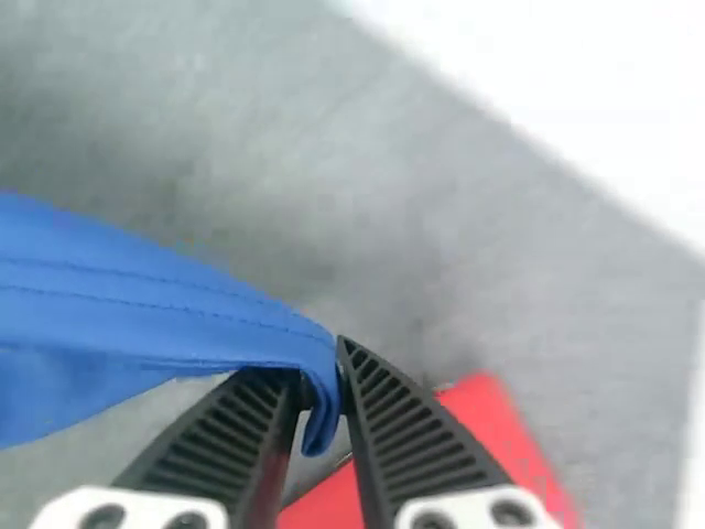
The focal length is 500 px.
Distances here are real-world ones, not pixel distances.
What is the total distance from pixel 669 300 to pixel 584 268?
114mm

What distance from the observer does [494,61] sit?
40.7 cm

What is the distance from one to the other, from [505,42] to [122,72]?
0.280 meters

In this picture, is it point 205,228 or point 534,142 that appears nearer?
point 205,228

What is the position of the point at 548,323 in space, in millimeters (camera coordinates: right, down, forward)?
(171, 54, 429)

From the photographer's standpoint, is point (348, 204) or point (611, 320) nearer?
point (348, 204)

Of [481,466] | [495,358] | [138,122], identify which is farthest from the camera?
[495,358]

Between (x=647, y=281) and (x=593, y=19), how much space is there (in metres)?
0.267

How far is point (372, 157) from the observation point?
1.286ft

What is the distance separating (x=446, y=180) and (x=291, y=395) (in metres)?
0.332

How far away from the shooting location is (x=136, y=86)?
0.330m

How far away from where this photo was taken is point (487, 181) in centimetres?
43.5

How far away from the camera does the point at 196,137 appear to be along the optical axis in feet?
1.113

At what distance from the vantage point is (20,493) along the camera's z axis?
26.0cm

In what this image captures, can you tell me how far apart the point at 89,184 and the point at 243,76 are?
0.132m

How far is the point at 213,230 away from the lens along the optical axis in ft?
1.084

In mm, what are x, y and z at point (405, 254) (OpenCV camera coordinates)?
(44, -5, 386)

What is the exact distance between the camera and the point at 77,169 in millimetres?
306

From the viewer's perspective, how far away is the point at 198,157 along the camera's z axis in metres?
0.337

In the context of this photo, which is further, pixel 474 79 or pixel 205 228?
pixel 474 79

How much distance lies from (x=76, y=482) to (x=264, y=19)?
0.331 m

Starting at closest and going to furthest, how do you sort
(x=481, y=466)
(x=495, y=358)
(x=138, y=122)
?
1. (x=481, y=466)
2. (x=138, y=122)
3. (x=495, y=358)

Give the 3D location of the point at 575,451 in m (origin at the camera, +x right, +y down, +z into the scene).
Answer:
(0.186, 0.157, 0.412)
